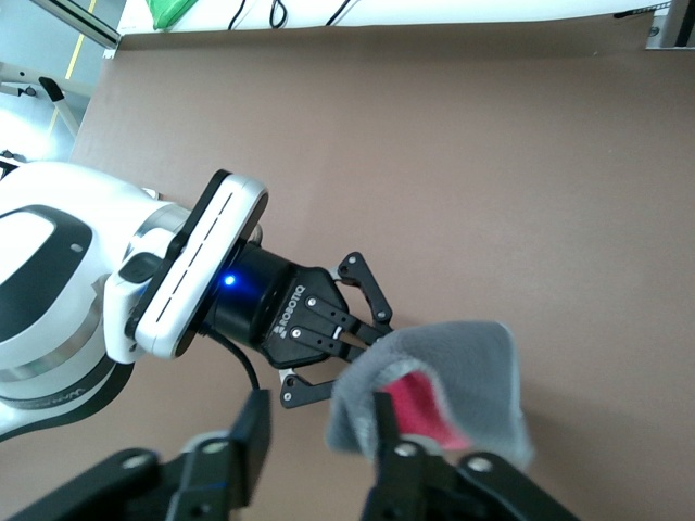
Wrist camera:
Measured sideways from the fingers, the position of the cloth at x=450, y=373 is 0.06 m right.
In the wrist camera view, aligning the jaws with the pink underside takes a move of 0.04 m right and 0.02 m down.
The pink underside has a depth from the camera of 0.20 m.
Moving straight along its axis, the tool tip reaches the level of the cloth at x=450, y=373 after 0.04 m.
